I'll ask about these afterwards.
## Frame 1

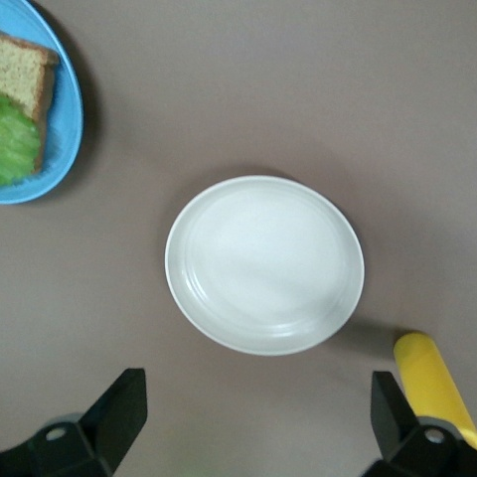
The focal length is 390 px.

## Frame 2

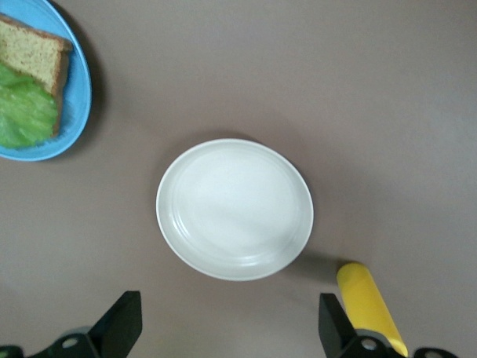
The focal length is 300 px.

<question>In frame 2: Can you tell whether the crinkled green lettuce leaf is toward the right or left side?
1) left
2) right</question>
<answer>1</answer>
